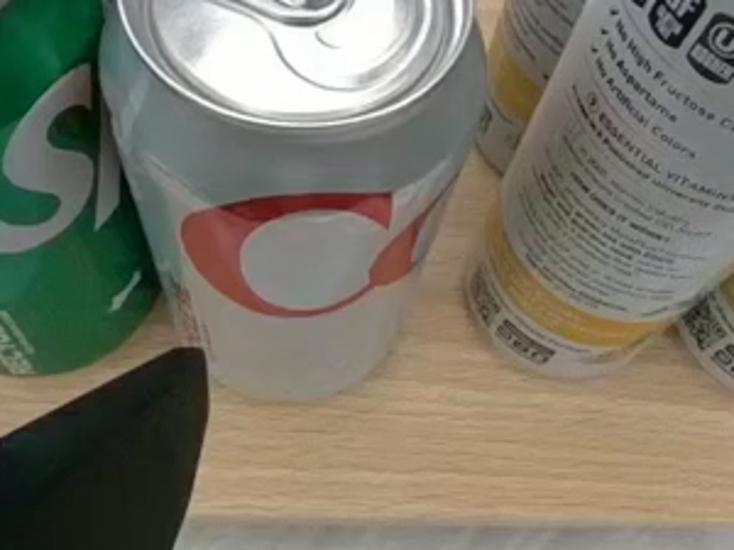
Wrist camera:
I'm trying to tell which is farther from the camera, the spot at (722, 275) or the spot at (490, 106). the spot at (490, 106)
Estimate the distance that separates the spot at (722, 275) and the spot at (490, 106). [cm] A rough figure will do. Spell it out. ten centimetres
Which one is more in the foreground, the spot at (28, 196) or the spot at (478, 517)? the spot at (28, 196)
